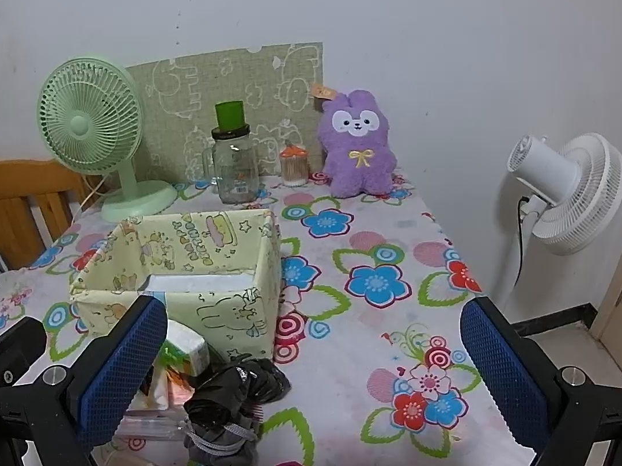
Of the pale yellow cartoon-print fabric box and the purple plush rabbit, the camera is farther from the purple plush rabbit.
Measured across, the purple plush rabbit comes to 12.1 cm.
